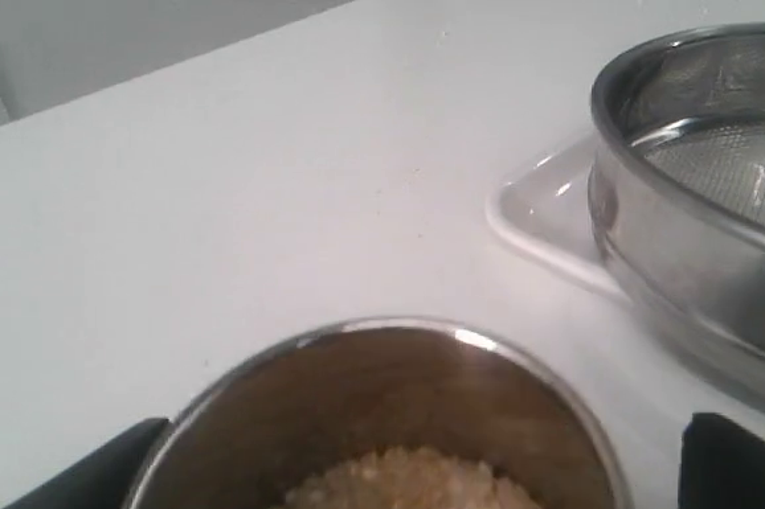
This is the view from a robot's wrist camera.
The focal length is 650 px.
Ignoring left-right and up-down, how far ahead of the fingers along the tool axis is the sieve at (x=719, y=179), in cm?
Around 17.0 centimeters forward.
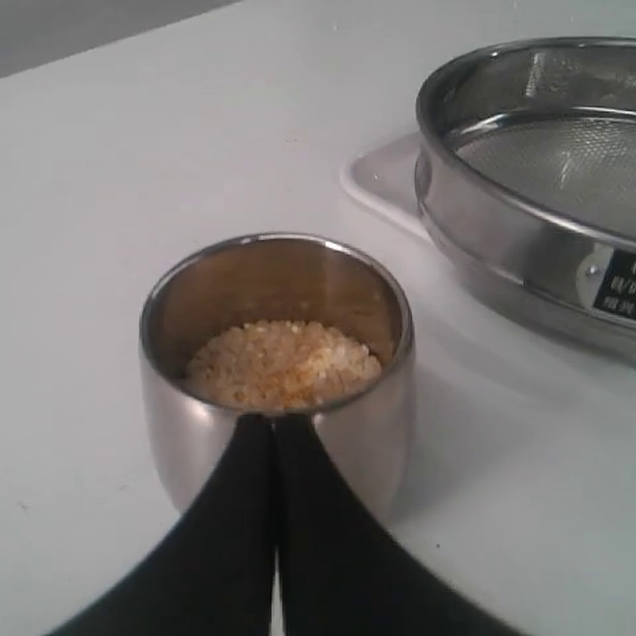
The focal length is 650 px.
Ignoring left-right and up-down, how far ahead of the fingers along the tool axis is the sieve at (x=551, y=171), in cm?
Around 22.9 centimeters forward.
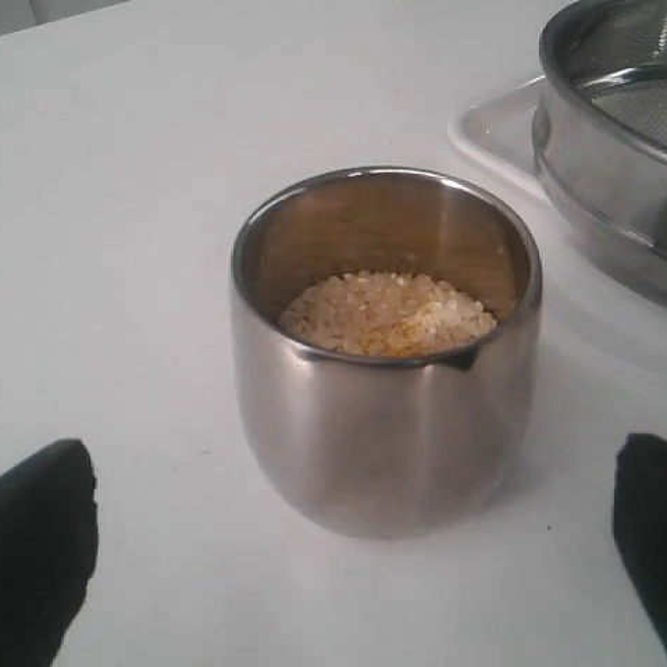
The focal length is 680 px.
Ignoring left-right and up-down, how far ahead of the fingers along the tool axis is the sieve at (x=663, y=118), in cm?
Around 23.1 centimeters forward.
